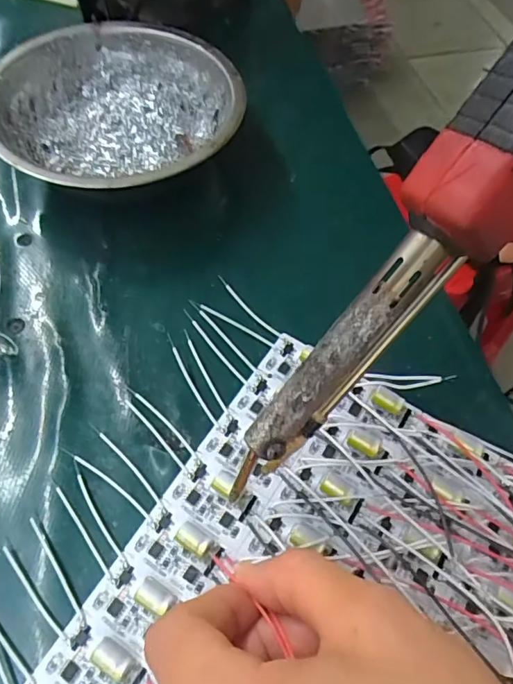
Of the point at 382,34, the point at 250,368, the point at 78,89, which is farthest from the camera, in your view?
the point at 382,34

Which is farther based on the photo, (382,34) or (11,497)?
(382,34)

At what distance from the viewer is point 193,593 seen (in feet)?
0.571

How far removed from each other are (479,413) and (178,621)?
0.492 feet

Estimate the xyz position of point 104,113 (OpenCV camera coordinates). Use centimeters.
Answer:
(-8.4, -12.6, 27.7)

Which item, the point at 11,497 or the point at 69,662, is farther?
the point at 11,497

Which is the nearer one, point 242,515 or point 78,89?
point 242,515

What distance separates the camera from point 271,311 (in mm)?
236

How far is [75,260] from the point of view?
0.246 meters

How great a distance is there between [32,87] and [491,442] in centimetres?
29.5

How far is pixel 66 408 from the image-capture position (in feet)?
0.683

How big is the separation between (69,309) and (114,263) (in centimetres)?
3.2

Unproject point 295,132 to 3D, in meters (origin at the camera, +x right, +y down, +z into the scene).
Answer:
(0.023, -0.125, 0.300)

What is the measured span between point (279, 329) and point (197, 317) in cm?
3.8

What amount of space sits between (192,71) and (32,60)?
0.287ft

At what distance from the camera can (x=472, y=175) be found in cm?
12.8

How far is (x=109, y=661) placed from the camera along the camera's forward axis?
157 millimetres

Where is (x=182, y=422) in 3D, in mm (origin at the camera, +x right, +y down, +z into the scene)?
(-31, 34, 207)

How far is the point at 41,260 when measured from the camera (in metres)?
0.247

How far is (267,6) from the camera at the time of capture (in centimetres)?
39.3

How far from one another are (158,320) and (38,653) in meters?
0.137

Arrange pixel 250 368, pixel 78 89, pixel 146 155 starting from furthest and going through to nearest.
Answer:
pixel 78 89 > pixel 146 155 > pixel 250 368

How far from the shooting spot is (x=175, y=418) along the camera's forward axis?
208 mm
